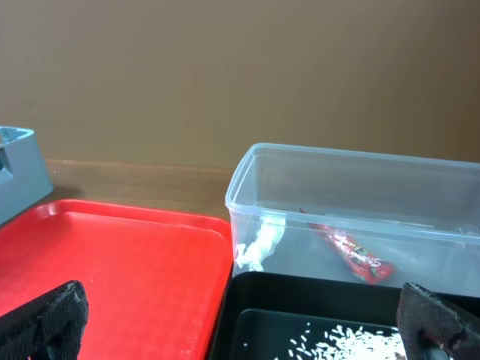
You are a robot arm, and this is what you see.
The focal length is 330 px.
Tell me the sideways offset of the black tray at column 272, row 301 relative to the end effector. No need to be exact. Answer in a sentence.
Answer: I need to move sideways to line up with the black tray at column 272, row 301, and the move is 1 in to the right.
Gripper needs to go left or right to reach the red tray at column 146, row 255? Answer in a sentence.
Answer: Relative to the gripper, the red tray at column 146, row 255 is on the left.
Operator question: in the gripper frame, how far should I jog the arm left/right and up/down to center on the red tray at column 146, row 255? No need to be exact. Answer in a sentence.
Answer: Aligning the claw with the red tray at column 146, row 255 in the gripper frame takes 5 in to the left and 7 in down.
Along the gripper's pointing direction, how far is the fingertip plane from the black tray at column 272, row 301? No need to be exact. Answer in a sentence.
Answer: Looking down the gripper's axis, the fingertips are behind the black tray at column 272, row 301 by 7 in.
